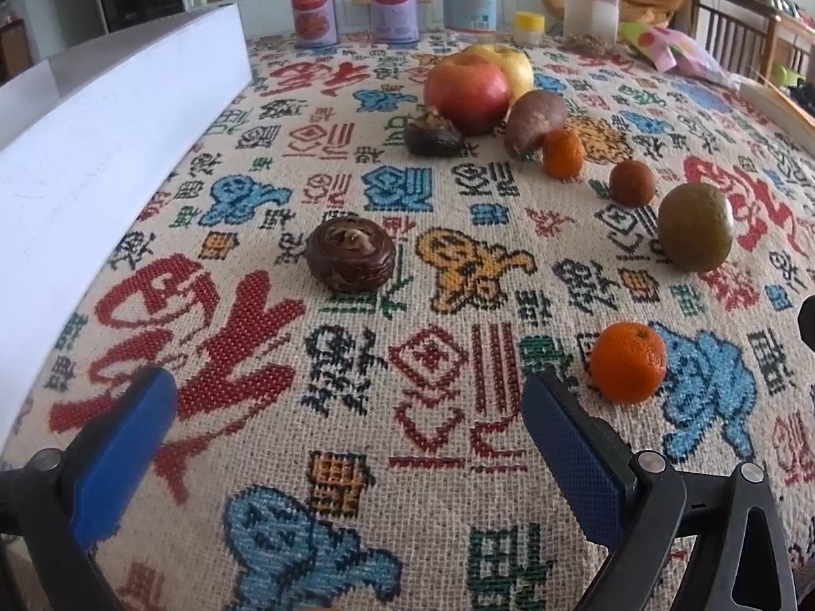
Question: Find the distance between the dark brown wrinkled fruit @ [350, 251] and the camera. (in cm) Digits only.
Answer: 18.4

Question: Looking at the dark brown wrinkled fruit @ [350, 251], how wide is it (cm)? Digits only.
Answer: 4.1

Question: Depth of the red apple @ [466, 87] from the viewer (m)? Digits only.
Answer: 0.268

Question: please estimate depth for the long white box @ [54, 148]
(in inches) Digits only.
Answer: 7.0

